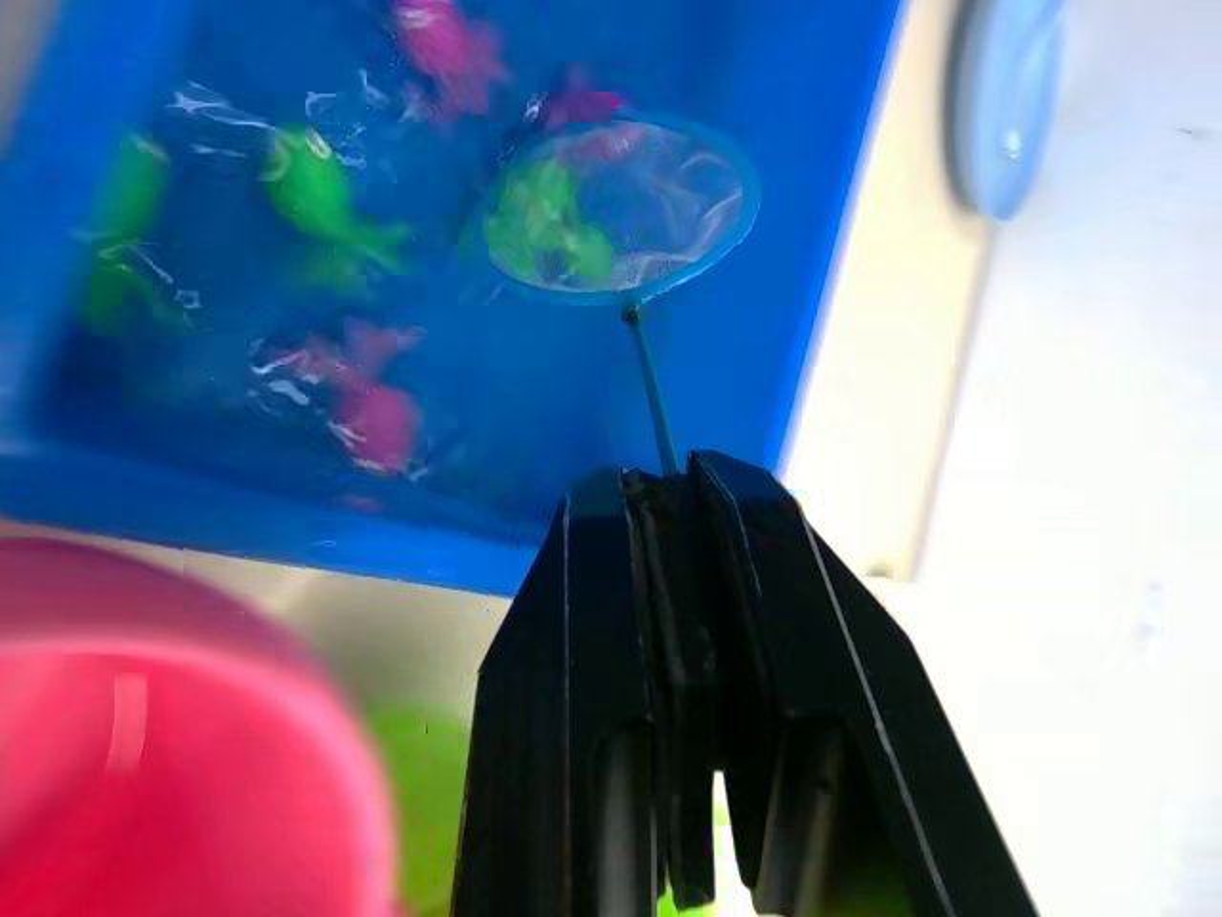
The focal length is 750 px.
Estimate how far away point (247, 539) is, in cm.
11.2
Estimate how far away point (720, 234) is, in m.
0.190
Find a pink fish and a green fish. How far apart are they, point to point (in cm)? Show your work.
Pink fish: pixel (375, 419), depth ≈ 18.5 cm
Green fish: pixel (308, 180), depth ≈ 16.8 cm
Offset in the image plane ≈ 5.4 cm
Depth offset = 18.5 - 16.8 = 1.7 cm
Distance = sqrt(offset in the image plane^2 + depth offset^2) = sqrt(5.4^2 + 1.7^2) = 5.7 cm
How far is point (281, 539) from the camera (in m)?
0.115
